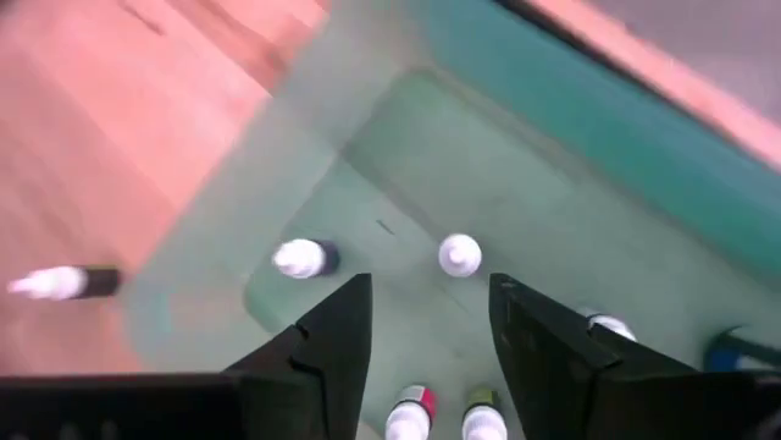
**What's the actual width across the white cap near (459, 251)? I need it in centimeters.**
1.7 centimetres

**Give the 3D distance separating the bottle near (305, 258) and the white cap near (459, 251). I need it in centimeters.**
6.6 centimetres

